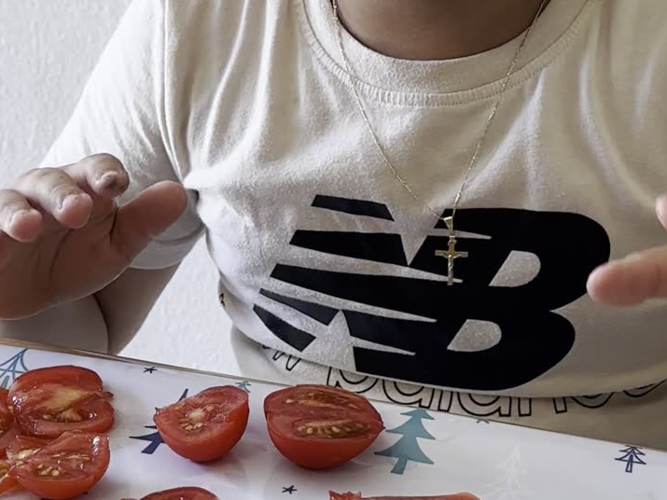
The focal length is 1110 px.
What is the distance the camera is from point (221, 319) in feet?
4.26

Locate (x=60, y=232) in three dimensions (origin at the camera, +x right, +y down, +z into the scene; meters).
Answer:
(-0.16, -0.01, 0.66)

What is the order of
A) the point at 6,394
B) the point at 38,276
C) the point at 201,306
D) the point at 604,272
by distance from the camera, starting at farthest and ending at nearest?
the point at 201,306
the point at 38,276
the point at 6,394
the point at 604,272

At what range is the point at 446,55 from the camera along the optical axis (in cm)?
70

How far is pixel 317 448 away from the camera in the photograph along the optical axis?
0.51 metres

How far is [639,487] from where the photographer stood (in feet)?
1.63

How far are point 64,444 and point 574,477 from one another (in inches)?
9.3

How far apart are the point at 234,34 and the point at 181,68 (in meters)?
0.04

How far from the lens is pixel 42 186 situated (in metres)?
0.61

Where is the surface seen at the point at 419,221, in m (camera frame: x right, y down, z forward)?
(0.05, -0.02, 0.69)

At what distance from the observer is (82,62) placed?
1.23 m

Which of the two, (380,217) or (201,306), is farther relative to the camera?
(201,306)

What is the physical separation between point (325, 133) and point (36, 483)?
310 mm

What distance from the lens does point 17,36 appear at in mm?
1246

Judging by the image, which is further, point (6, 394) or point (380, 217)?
point (380, 217)

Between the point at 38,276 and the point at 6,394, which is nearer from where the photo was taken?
the point at 6,394

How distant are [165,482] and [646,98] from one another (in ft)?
1.20

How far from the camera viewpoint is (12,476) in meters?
0.51

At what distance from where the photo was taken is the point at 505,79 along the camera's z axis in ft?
2.24

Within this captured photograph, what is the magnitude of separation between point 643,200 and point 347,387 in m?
0.22

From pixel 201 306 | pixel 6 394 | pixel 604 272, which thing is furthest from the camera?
pixel 201 306

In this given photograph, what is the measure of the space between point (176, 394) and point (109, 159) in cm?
14

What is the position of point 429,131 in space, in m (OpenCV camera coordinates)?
(0.06, -0.07, 0.69)
